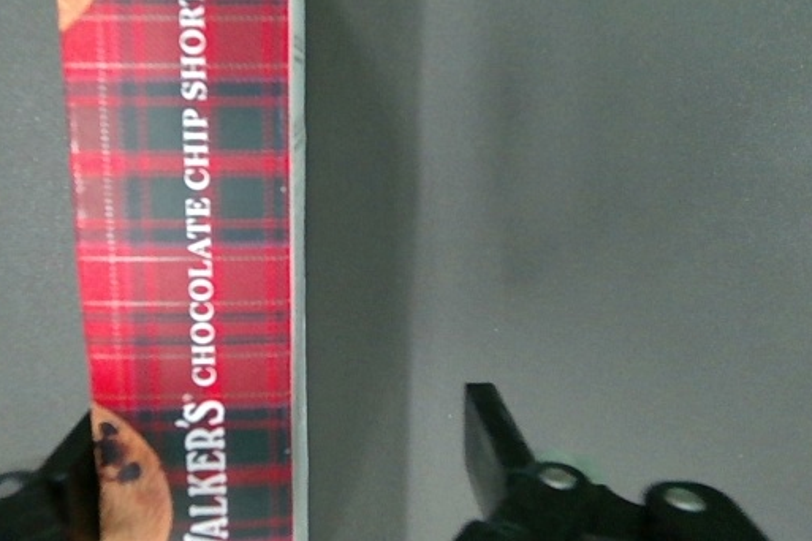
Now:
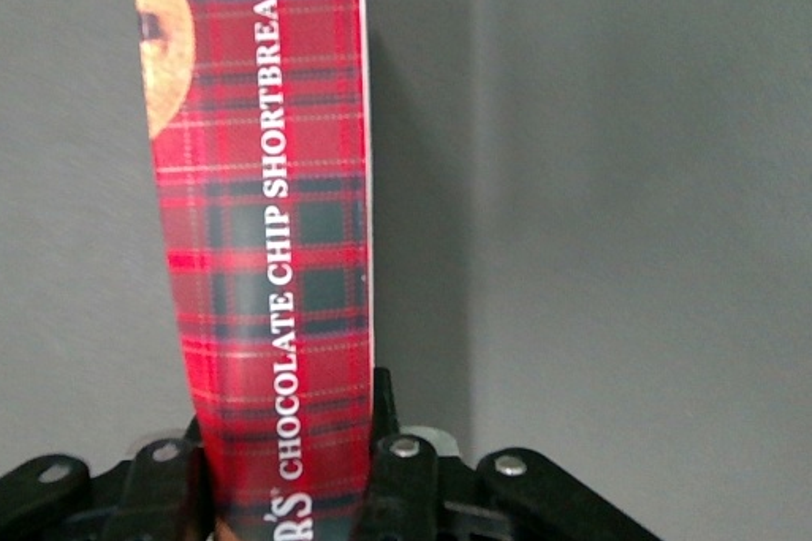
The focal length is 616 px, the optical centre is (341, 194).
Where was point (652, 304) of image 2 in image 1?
[468, 221]
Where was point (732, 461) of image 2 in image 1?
[553, 388]
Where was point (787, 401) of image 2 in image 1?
[607, 325]
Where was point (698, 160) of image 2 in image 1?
[512, 68]
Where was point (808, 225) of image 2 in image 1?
[624, 140]
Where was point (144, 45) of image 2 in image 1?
moved
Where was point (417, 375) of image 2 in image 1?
hidden
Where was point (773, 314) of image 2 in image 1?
[591, 233]
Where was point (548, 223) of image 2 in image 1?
[356, 132]
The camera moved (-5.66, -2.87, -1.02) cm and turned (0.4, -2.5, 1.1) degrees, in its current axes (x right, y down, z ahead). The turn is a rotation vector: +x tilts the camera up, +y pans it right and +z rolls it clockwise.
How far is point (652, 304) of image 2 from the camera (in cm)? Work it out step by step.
Match in image 1: (468, 221)
Lens distortion: small
With the camera's turn undone = (468, 221) rotated by (-0.4, 2.5, -1.1) degrees = (497, 223)
Disparity in x = 497 - 652 = -155 px
Pixels from centre = 497 - 341 = 156 px
Depth = (focal length * move right - pixels from centre * move ahead) / disparity = (616 * (-5.66) - 156 * (-1.02)) / (-155) = (-3486.56 - (-159.12)) / (-155) = -3327.44 / (-155) = 21.5 cm
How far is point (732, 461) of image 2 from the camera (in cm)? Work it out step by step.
Match in image 1: (553, 388)
Lens distortion: small
With the camera's turn undone = (553, 388) rotated by (-0.4, 2.5, -1.1) degrees = (588, 392)
Disparity in x = 588 - 732 = -144 px
Pixels from centre = 588 - 341 = 247 px
Depth = (focal length * move right - pixels from centre * move ahead) / disparity = (616 * (-5.66) - 247 * (-1.02)) / (-144) = (-3486.56 - (-251.94)) / (-144) = -3234.62 / (-144) = 22.5 cm
